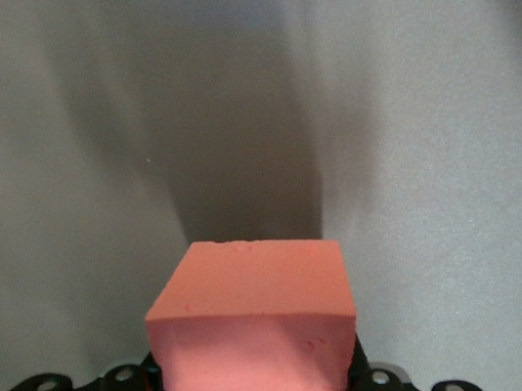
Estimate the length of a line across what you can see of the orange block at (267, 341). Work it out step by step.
True size ≈ 5.7 cm
Opposite edges: (149, 341), (353, 341)
Apparent size = 353 - 149 = 204 px
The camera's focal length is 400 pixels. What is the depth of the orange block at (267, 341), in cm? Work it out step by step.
Depth = focal length · true size / apparent size = 400 · 5.7 / 204 = 11.2 cm
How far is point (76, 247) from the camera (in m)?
0.223
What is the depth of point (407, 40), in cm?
16.1
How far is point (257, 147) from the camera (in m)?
0.187
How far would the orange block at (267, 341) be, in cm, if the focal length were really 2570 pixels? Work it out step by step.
Depth = focal length · true size / apparent size = 2570 · 5.7 / 204 = 71.8 cm
